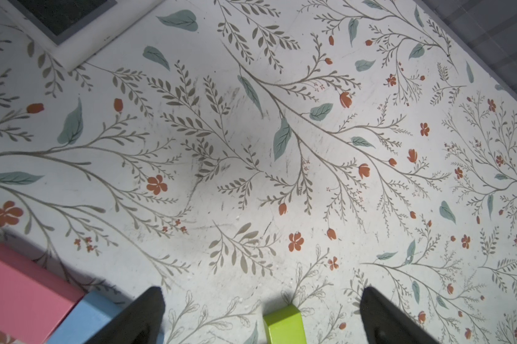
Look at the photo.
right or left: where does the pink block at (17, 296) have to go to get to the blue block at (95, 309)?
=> right
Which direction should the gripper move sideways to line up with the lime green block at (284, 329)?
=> right
